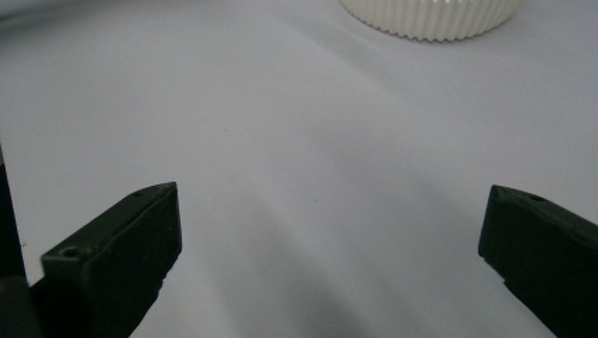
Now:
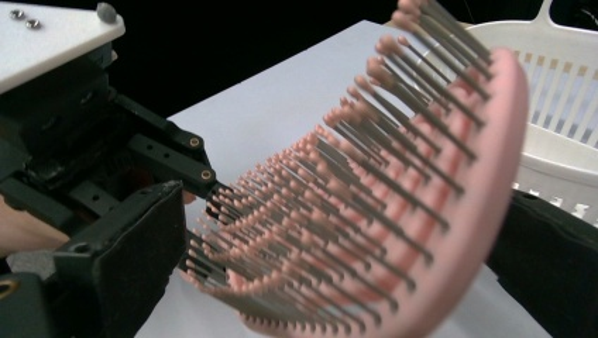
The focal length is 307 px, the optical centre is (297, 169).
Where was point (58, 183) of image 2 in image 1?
out of view
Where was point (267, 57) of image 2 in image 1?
out of view
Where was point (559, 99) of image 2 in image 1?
out of view
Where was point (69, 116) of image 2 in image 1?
out of view
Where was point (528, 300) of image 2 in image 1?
on the gripper
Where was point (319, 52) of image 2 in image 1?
out of view
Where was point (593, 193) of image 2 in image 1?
out of view
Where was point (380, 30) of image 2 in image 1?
out of view
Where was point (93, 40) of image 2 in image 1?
out of view
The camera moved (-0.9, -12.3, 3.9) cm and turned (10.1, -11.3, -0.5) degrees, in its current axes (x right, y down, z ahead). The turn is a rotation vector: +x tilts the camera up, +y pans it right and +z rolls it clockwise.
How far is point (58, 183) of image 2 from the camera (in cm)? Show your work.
In image 1: out of view, so can't triangulate
Depth: about 13.7 cm
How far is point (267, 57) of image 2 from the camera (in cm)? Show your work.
In image 1: out of view, so can't triangulate
Depth: about 102.2 cm
